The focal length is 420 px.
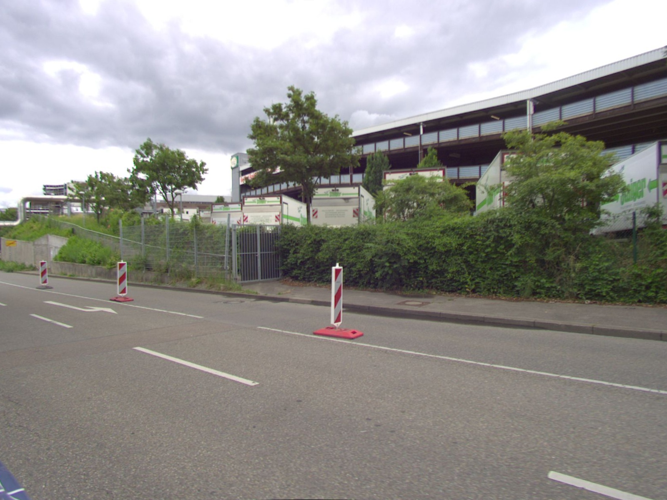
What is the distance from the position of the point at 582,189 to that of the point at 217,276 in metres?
12.2

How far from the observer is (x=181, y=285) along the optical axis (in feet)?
56.6

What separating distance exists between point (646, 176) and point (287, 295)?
1117 centimetres

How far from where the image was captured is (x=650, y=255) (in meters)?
10.1

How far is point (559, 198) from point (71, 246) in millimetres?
29950

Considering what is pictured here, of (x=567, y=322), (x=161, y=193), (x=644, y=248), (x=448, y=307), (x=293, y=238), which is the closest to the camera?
(x=567, y=322)

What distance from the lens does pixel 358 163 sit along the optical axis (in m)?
17.2

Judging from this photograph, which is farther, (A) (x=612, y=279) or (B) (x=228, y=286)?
(B) (x=228, y=286)

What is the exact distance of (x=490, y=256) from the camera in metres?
12.3

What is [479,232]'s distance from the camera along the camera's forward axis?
41.1ft

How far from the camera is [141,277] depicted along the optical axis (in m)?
20.5

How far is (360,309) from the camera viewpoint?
1118cm

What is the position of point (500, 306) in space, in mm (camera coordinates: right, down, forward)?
(3904, 1285, 9976)

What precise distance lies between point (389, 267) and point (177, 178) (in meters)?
20.5

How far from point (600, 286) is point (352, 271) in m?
7.29

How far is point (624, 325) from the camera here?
7.79m

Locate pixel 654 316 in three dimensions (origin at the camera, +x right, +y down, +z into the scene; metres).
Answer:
(6.17, 1.25, 8.37)

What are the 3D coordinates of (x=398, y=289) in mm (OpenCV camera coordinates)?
(2115, 1252, 13694)

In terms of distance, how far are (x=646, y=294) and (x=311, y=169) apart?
10879 millimetres

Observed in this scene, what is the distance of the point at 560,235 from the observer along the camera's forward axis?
1172cm

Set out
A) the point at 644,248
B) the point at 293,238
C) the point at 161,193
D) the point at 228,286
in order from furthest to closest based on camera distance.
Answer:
the point at 161,193 → the point at 293,238 → the point at 228,286 → the point at 644,248

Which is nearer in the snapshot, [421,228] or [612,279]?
[612,279]

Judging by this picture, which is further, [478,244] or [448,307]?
[478,244]
